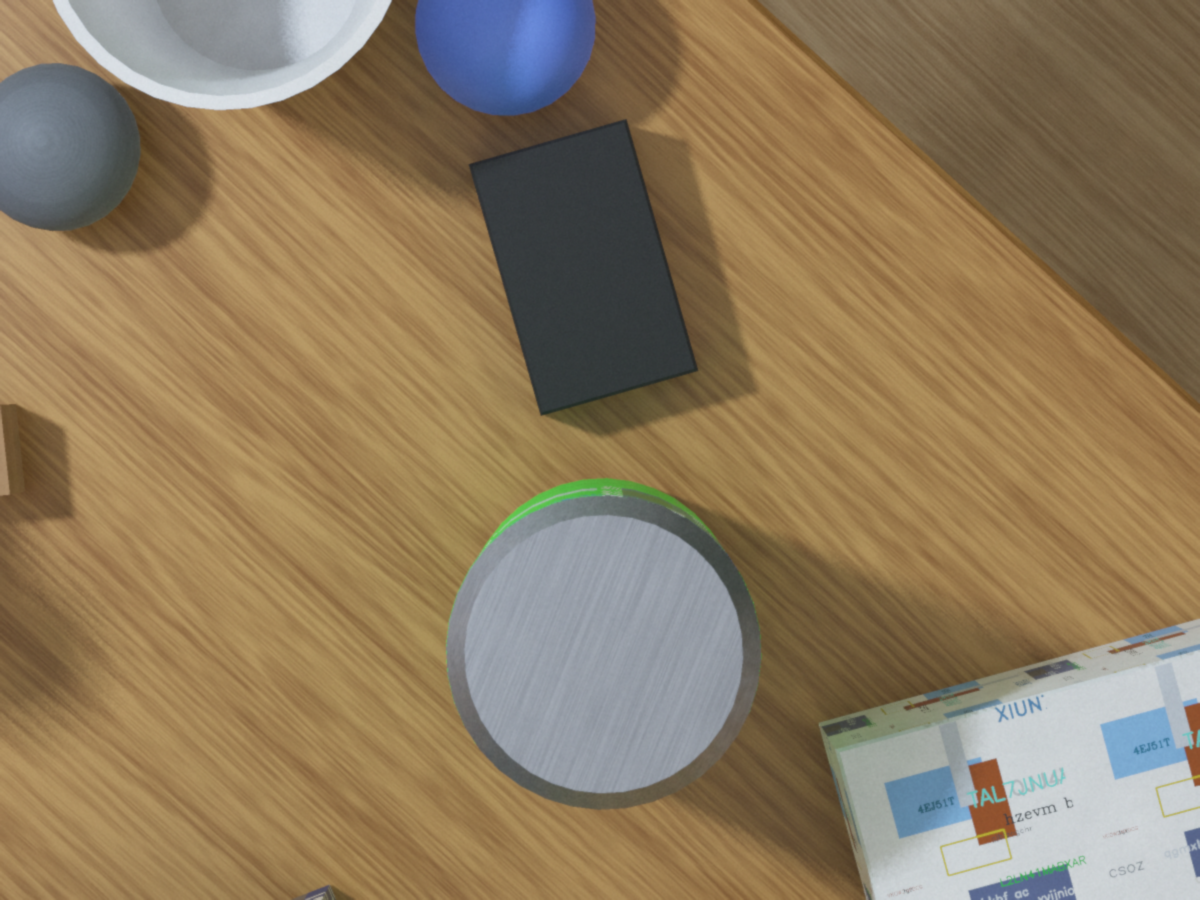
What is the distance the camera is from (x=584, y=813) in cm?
82.4

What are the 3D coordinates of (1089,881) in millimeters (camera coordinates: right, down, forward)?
(111, 98, 765)

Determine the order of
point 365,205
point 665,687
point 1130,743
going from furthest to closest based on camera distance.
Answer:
point 365,205
point 1130,743
point 665,687

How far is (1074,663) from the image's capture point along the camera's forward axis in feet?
2.632

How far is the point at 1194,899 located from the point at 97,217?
0.986 ft

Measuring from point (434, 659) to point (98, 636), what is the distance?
3.24 inches

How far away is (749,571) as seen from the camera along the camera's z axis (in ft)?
2.701

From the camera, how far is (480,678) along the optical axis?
27.61 inches

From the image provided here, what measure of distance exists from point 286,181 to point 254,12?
4.1 cm

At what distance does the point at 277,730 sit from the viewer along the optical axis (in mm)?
824

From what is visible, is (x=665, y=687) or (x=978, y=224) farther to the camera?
(x=978, y=224)

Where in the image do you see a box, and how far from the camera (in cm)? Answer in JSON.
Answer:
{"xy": [583, 267], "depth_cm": 80.1}

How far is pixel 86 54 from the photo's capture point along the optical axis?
0.820 meters

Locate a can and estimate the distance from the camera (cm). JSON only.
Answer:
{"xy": [603, 646], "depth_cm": 70.1}

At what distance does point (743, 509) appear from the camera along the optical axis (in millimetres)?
823

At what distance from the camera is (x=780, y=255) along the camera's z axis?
0.821 m

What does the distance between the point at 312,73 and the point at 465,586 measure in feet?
0.403

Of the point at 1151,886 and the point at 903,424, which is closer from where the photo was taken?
the point at 1151,886

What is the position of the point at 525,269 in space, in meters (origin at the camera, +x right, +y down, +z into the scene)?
(-0.018, -0.043, 0.801)
